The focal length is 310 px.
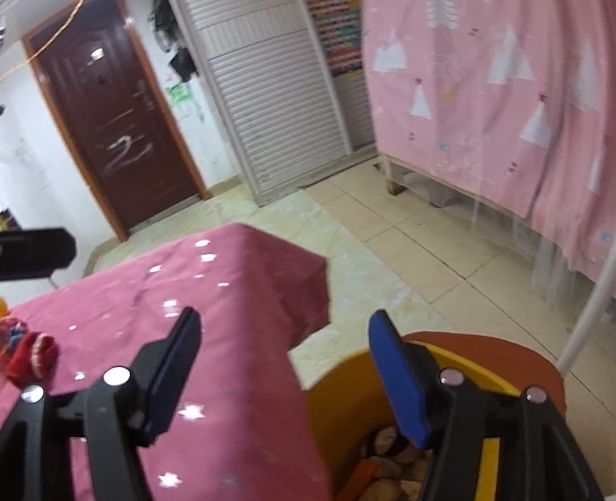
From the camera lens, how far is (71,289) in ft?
1.146

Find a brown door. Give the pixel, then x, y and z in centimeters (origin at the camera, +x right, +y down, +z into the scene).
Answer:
(115,131), at (-150.8, -93.4, 200.6)

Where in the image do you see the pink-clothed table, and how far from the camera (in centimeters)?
(228,305), 24.5 centimeters

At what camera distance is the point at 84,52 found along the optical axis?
5.198 ft

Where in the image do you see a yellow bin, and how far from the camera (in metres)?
(329, 379), 0.294 metres

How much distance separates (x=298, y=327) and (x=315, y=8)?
6.625 feet

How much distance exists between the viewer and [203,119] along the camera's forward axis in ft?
7.237

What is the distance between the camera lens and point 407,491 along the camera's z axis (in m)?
0.309

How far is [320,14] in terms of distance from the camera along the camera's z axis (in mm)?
1628

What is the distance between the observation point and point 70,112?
1756mm

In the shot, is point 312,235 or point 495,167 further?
point 312,235

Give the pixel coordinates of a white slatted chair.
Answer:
(610, 279)

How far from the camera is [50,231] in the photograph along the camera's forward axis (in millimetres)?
101

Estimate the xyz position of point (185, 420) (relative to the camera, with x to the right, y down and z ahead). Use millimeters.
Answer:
(-75, 108, 166)

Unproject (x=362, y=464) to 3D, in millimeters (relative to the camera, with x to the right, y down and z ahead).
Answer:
(77, 284, 343)

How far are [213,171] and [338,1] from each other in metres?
1.668

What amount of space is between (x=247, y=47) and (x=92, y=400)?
1964 millimetres

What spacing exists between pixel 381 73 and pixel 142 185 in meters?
2.015

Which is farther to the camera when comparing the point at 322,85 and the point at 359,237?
the point at 322,85

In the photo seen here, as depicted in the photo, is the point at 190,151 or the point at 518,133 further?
the point at 190,151

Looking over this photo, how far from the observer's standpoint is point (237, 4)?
4.572 ft
